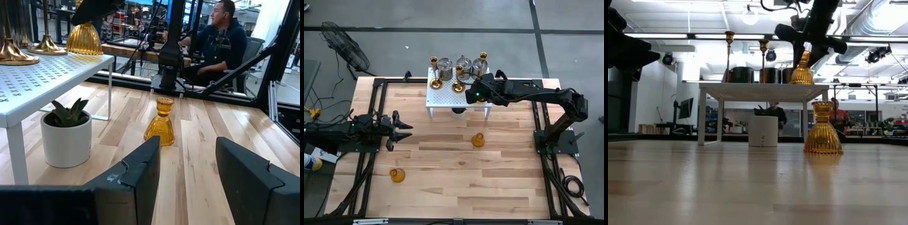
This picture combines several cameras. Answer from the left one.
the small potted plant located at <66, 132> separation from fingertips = 0.27 metres
